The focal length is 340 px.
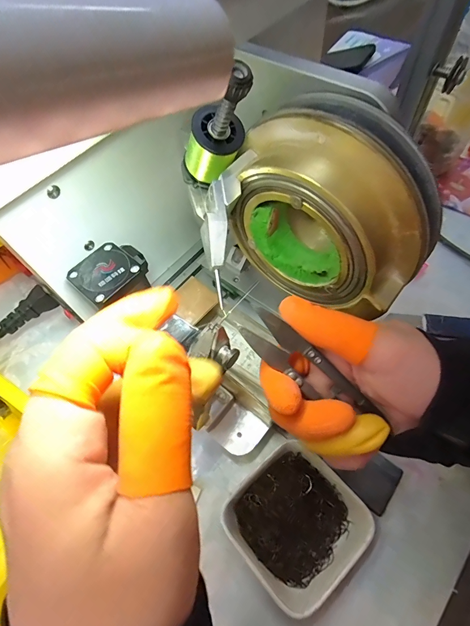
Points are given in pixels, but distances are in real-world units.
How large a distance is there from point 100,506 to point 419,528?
24.9 cm

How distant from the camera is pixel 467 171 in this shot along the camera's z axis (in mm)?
407

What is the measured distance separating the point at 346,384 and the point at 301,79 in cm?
15.2

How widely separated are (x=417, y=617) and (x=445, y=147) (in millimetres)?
434

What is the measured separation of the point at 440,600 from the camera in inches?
8.76

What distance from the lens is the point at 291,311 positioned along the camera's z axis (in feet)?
0.523

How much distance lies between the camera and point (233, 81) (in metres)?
0.140

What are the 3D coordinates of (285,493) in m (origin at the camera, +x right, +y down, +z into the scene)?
(0.036, 0.130, 0.244)

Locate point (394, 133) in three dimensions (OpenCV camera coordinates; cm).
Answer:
(7.0, -7.9, 14.8)

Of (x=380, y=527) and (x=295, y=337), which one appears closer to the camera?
(x=295, y=337)

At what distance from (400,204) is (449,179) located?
327 millimetres

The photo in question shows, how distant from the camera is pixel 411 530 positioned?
0.241 m

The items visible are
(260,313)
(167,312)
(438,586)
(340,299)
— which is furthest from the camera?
(438,586)

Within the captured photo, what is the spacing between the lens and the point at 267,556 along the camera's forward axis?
22.4cm

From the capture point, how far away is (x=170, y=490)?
0.289 ft

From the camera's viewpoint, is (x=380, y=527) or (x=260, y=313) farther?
(x=380, y=527)

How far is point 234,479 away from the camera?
0.265 m

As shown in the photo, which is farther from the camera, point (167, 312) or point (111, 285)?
point (111, 285)

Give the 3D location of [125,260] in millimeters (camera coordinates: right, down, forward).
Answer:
(-78, -37, 241)

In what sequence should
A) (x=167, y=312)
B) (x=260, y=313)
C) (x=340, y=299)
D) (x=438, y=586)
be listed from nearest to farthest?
(x=167, y=312) < (x=260, y=313) < (x=340, y=299) < (x=438, y=586)

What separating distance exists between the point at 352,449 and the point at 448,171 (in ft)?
1.302

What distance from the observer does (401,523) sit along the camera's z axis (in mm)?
244
